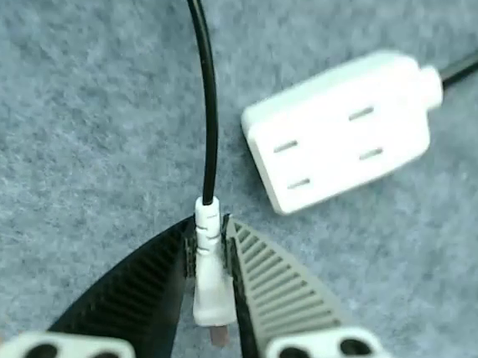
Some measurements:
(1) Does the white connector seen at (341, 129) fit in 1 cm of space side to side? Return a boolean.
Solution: False
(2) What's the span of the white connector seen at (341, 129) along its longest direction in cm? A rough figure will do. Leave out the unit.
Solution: 6
